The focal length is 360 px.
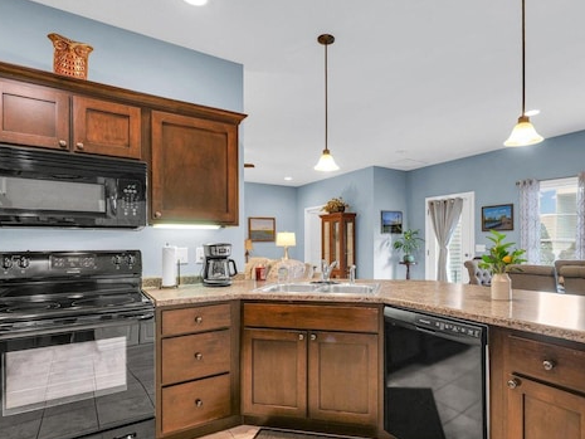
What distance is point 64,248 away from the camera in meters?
2.44

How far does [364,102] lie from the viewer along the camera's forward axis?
3870 mm

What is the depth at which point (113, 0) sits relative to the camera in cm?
242

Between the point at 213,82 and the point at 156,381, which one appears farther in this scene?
the point at 213,82

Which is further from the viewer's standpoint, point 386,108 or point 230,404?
point 386,108

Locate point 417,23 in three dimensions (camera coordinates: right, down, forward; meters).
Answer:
(0.87, -1.35, 2.47)

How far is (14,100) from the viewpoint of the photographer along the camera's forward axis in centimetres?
217

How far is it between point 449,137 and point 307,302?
3.88m

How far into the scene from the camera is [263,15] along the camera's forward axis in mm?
2473

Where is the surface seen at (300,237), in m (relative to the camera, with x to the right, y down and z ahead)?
(0.23, 0.47, 9.22)

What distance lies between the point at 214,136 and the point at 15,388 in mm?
1849

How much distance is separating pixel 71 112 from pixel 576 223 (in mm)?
5650

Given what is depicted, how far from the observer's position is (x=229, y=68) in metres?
3.12

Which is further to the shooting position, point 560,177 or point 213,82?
point 560,177

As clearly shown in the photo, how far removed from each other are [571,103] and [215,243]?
3939 mm

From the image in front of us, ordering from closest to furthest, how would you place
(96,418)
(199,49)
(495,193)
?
(96,418) → (199,49) → (495,193)

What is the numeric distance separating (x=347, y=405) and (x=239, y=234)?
1.59m

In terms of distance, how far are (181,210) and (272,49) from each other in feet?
4.73

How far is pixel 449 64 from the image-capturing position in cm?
300

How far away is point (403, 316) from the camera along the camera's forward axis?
195 cm

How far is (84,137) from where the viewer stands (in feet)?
7.62

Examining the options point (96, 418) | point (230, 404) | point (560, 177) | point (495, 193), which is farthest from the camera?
point (495, 193)

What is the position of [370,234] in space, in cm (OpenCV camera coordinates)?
(151, 30, 671)
